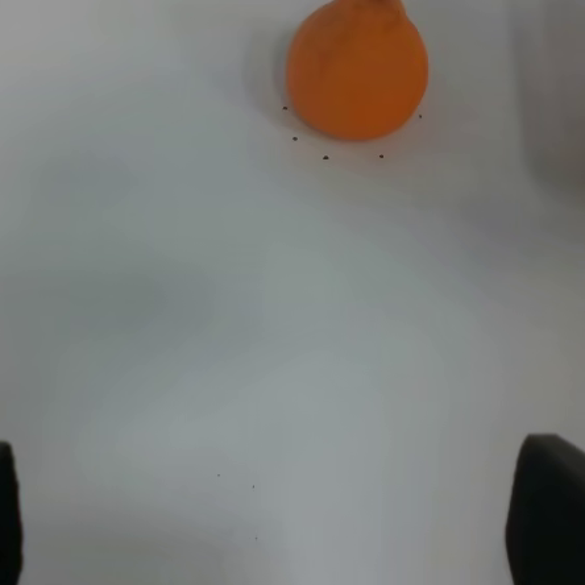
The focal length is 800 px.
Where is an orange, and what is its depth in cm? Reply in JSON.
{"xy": [357, 69], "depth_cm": 43.0}
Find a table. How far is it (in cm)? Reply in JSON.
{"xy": [214, 322], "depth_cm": 40.2}
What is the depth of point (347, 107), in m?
0.444
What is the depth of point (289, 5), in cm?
56.7
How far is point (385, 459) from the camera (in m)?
0.366
